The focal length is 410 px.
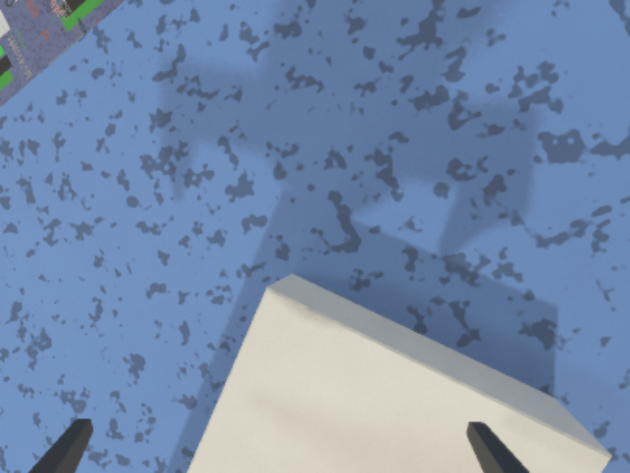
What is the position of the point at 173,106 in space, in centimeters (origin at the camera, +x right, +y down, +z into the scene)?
(-6.8, -6.1, 18.9)

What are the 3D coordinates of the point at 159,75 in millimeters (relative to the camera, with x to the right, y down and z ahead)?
(-74, -75, 189)

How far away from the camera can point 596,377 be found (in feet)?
0.543

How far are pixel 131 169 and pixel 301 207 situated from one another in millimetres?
87

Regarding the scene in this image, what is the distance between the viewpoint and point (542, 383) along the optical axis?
0.552 feet

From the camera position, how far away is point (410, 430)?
5.24 inches

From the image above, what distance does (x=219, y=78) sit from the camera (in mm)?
185

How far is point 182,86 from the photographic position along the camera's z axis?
188 millimetres

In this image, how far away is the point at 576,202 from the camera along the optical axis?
0.165 m

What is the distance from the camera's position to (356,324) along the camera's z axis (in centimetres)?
14.3

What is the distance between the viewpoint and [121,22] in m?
0.192

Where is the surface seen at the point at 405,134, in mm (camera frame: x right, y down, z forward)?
(35, -41, 174)

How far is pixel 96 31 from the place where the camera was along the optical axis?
0.636ft
